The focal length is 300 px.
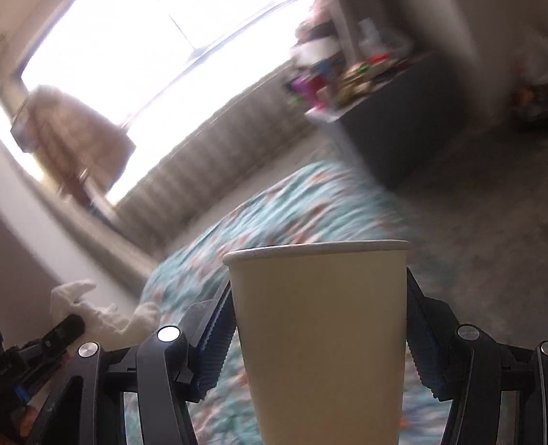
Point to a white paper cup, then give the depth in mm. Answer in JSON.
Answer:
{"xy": [321, 361], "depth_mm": 82}

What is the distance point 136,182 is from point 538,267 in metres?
2.898

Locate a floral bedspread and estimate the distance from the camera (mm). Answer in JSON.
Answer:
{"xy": [294, 204], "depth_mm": 565}

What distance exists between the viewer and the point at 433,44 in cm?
107.3

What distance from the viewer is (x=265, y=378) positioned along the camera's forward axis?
0.304 feet

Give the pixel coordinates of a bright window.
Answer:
(179,6)

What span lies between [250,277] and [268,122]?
252.8cm

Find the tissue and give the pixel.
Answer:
(87, 305)

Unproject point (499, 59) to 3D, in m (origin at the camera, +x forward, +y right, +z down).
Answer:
(0.885, 0.966, -0.721)

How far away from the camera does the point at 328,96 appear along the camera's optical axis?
1.153m

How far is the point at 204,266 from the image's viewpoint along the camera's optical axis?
64.0 centimetres

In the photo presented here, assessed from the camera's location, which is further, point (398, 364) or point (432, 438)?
point (432, 438)

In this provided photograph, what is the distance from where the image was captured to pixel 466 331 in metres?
0.071

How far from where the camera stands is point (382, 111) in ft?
3.582

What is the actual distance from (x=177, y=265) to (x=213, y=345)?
0.726 metres

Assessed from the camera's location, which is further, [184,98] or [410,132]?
[184,98]

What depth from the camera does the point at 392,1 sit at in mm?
1081

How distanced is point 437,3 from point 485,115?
0.570 m

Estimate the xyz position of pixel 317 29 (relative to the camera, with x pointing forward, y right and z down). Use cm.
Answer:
(143.9, 21.4, -110.3)

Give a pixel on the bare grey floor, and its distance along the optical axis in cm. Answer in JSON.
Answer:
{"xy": [507, 214], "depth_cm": 75.4}

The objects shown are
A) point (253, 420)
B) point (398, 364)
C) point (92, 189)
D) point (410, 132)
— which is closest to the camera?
point (398, 364)

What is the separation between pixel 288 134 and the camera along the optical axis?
8.307 feet
